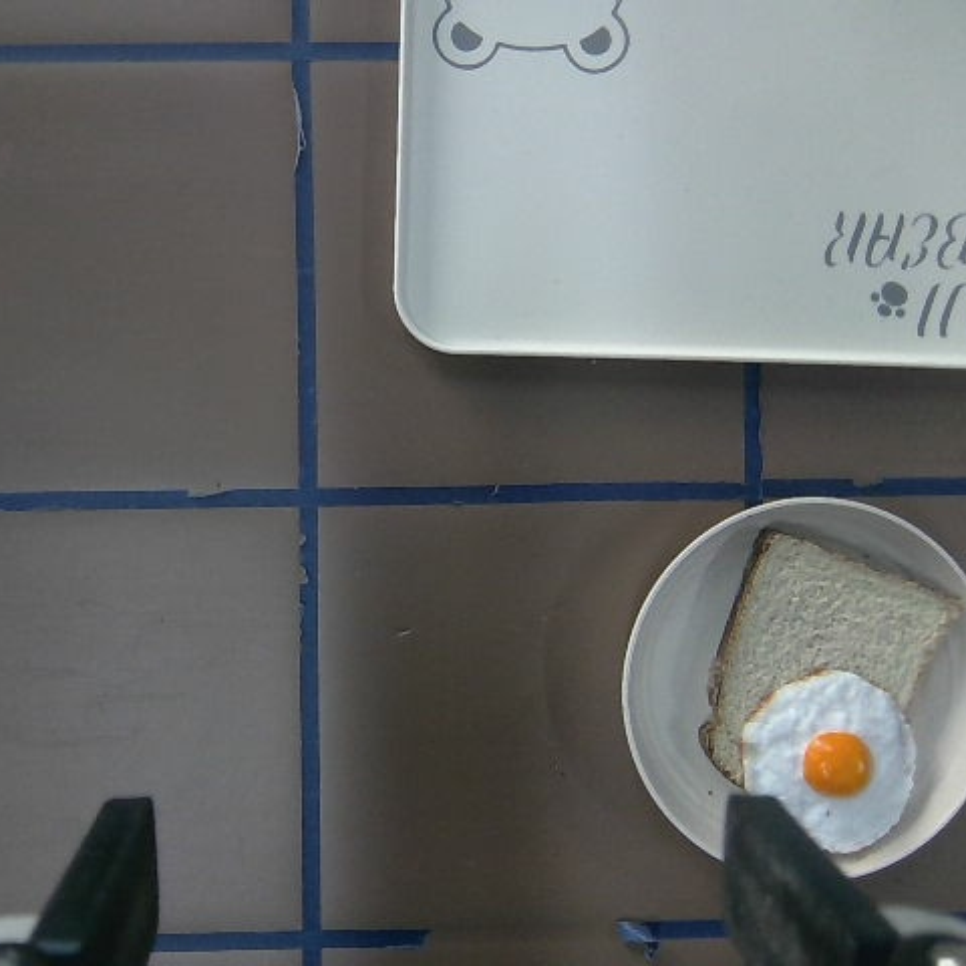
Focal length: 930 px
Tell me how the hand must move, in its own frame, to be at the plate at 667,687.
15.1 cm to the right / 8.5 cm down / 32.8 cm forward

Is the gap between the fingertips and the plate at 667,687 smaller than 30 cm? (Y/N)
N

